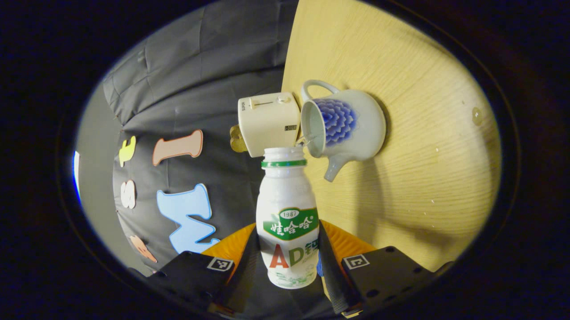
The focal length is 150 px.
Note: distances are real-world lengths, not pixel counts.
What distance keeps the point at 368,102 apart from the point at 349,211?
0.600 ft

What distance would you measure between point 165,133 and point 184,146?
213 mm

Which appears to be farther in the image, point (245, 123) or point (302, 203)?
point (245, 123)

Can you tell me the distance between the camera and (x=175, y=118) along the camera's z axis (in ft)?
1.96

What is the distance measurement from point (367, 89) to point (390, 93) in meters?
0.03

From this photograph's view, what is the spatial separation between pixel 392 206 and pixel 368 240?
0.254 ft

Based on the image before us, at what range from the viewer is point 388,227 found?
110 mm

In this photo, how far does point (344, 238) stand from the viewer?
0.10m

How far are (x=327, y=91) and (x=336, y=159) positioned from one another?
0.14m

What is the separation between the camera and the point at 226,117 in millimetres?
630

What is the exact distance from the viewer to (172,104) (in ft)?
1.86

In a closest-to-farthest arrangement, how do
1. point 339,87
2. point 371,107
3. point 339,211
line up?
1. point 371,107
2. point 339,87
3. point 339,211

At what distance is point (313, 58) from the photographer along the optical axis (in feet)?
0.65

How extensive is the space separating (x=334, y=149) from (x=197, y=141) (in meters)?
0.65

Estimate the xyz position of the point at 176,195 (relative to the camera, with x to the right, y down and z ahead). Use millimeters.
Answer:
(-481, 169, 477)

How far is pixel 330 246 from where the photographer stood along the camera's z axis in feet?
0.30

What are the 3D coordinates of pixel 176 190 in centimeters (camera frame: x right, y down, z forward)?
(-48.3, 14.5, 48.5)

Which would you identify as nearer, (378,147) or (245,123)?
(378,147)

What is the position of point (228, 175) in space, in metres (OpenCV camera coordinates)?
(-0.227, 0.060, 0.536)

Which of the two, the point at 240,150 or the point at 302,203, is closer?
the point at 302,203

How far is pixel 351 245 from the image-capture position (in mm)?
86

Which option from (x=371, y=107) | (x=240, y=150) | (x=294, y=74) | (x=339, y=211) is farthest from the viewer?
(x=240, y=150)

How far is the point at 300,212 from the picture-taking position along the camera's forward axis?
0.357 ft
